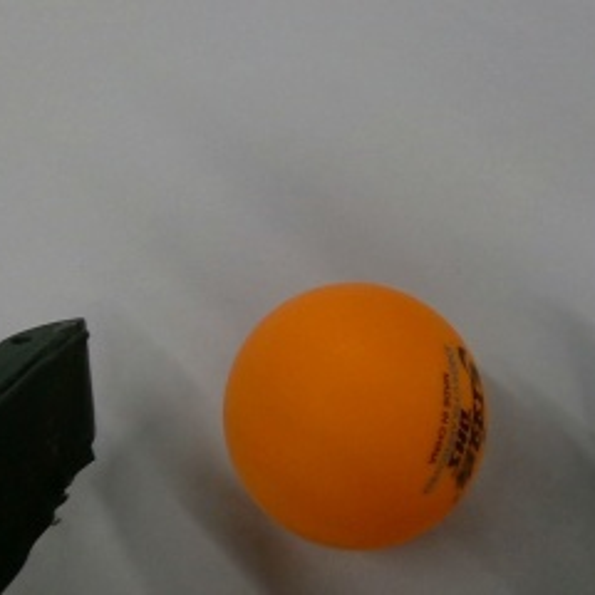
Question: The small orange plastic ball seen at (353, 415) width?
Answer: 3.7 centimeters

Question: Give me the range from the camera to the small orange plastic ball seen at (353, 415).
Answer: 7.1 centimeters

